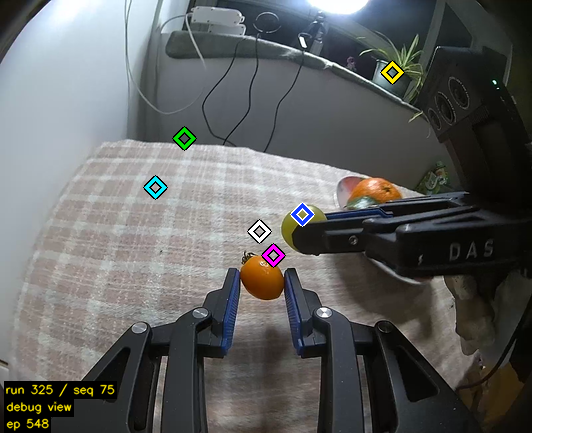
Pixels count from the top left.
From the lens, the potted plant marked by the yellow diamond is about 46 cm away.
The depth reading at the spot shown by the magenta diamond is 19 cm.
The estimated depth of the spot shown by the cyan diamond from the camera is 20 cm.
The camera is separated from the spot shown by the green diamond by 52 cm.
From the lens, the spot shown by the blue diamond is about 13 cm away.
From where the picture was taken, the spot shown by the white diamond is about 20 cm away.
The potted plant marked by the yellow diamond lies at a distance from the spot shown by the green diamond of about 74 cm.
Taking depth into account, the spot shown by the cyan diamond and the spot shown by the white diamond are 13 cm apart.
